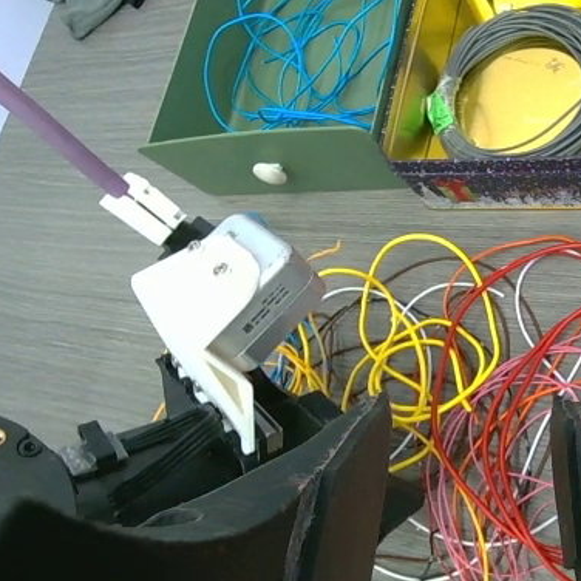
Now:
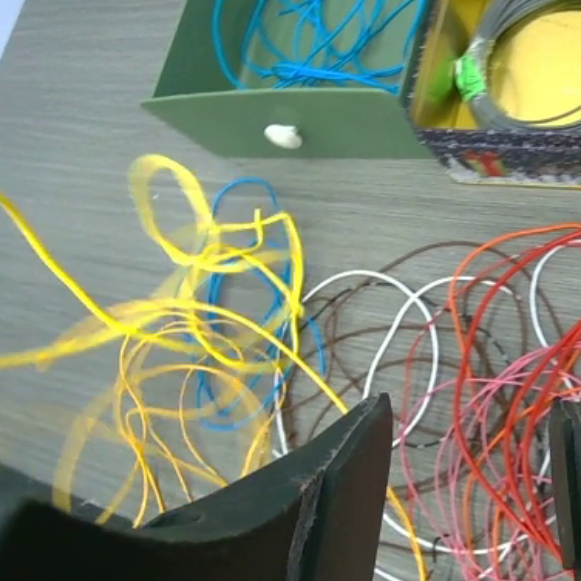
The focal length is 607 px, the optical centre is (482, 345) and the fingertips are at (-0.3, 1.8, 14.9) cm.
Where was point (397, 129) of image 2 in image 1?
[374, 162]
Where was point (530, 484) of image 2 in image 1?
[509, 484]
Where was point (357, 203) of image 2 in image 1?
[341, 232]
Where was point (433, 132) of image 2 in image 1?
[404, 163]
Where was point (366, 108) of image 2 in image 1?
[345, 145]
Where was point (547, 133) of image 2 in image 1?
[507, 159]
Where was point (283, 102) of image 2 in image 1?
[269, 142]
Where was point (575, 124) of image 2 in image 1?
[536, 150]
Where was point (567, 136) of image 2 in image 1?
[525, 161]
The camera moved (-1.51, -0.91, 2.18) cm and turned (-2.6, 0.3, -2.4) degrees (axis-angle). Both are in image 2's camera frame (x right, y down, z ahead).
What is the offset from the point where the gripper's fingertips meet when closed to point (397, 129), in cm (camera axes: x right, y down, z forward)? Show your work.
Same point in image 1: (374, 162)
Lens distortion: small, but the shift is too small to rely on once the turn is undone
Depth by eye ~ 33.5 cm
Right of the camera = (x - centre x) * depth / focal length = (397 - 482) * 33.5 / 607 = -4.7 cm
Down from the camera = (y - centre y) * depth / focal length = (129 - 345) * 33.5 / 607 = -11.9 cm
From the fingertips = (right, down, depth) - fingertips = (-4.7, -11.9, 33.5) - (-0.3, 1.8, 14.9) = (-4.4, -13.7, 18.6) cm
Would closing now pinch that exact spot? no
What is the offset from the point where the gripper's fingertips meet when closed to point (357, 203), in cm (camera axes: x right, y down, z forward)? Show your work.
Same point in image 1: (341, 232)
Lens distortion: small, but the shift is too small to rely on once the turn is undone
Depth by eye ~ 37.5 cm
Right of the camera = (x - centre x) * depth / focal length = (357 - 482) * 37.5 / 607 = -7.7 cm
Down from the camera = (y - centre y) * depth / focal length = (203 - 345) * 37.5 / 607 = -8.8 cm
From the fingertips = (right, down, depth) - fingertips = (-7.7, -8.8, 37.5) - (-0.3, 1.8, 14.9) = (-7.4, -10.6, 22.6) cm
Would closing now pinch that exact spot? no
